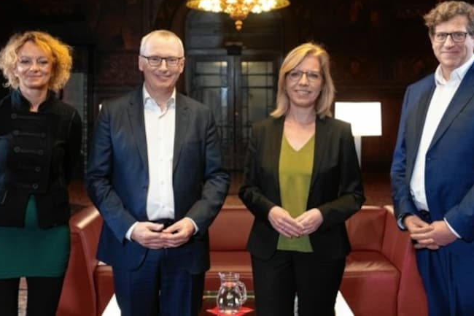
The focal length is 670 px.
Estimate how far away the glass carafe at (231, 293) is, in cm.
319.3
